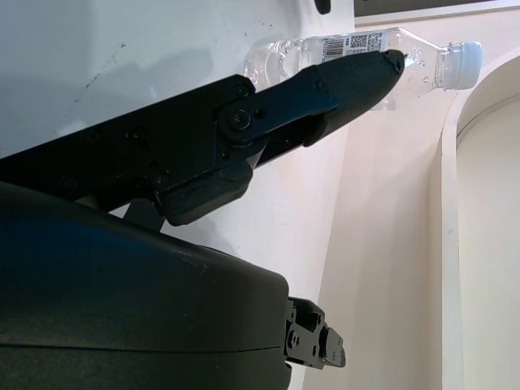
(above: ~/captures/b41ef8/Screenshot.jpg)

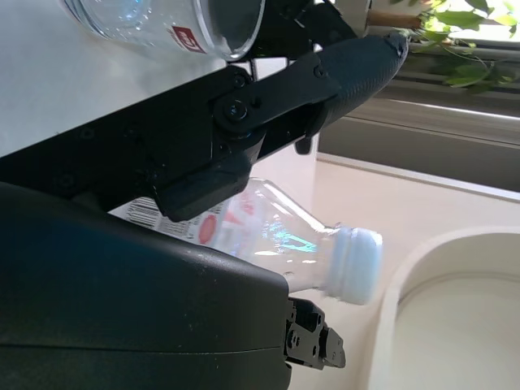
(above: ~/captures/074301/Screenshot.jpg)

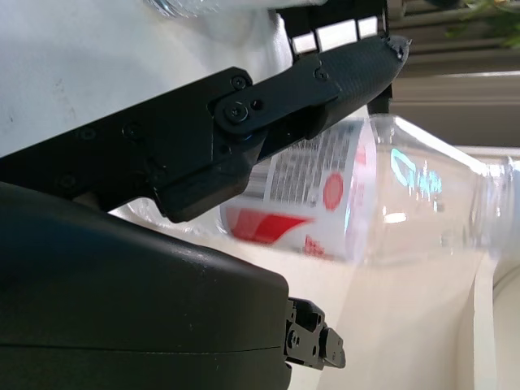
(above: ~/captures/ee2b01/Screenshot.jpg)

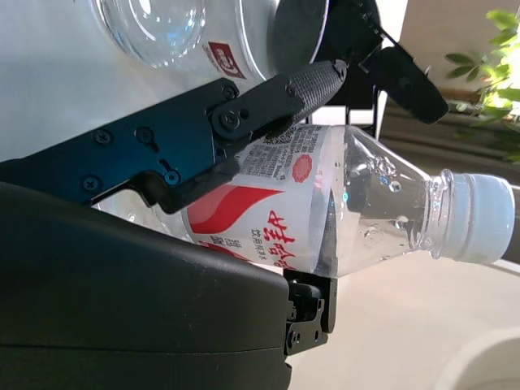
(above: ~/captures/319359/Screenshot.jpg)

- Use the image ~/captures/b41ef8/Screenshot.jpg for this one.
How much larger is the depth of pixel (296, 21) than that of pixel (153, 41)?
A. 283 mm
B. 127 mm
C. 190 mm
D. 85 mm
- C
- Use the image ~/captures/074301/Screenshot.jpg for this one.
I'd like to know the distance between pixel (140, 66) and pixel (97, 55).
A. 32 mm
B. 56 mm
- A
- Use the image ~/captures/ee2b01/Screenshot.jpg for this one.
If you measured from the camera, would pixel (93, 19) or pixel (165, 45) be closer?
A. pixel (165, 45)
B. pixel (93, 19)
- B
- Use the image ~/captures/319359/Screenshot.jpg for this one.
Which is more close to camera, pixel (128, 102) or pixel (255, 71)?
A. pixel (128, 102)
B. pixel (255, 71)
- B
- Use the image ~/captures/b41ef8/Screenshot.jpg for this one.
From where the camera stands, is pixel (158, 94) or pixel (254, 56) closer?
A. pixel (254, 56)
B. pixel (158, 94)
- B
